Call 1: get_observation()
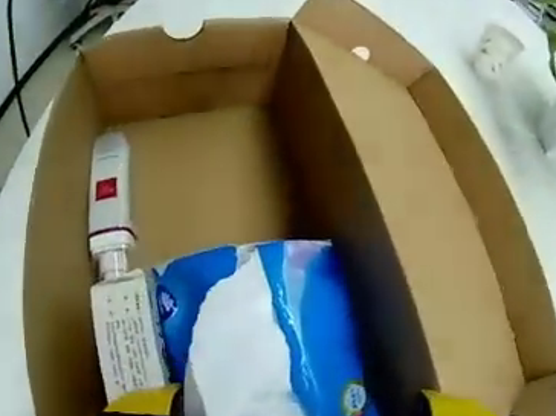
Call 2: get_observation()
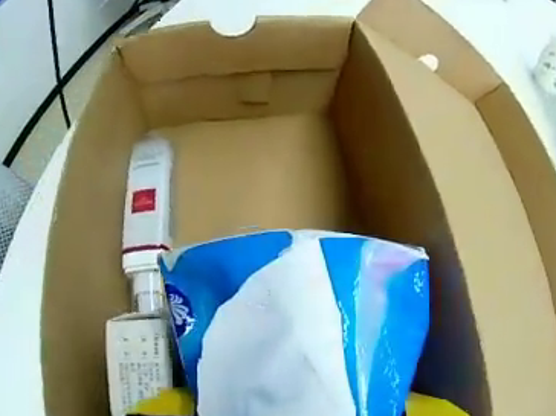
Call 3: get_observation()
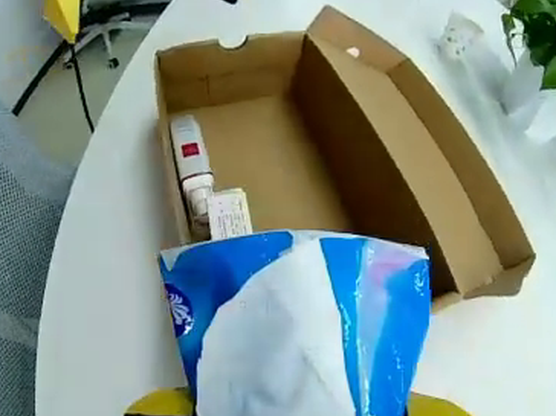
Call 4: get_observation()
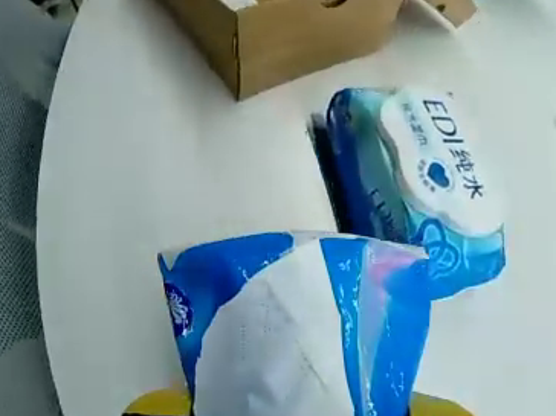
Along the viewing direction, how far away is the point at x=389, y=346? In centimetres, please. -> 8.1 cm.
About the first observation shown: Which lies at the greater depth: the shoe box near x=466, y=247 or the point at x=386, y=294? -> The shoe box near x=466, y=247.
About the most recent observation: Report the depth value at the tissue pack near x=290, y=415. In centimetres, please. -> 6.3 cm.
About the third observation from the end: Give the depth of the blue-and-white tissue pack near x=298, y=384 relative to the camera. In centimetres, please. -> 6.7 cm.
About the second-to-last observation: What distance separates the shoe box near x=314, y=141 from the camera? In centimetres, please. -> 33.7 cm.
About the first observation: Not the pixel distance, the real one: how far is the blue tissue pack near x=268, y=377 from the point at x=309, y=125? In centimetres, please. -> 14.8 cm.
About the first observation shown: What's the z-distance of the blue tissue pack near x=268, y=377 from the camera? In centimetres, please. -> 11.5 cm.
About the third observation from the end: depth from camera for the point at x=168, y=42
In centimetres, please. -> 17.2 cm.
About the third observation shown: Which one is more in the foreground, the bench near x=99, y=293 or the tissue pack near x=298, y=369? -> The tissue pack.
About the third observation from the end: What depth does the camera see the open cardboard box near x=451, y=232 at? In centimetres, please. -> 10.9 cm.
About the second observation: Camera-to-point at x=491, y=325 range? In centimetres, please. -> 9.7 cm.
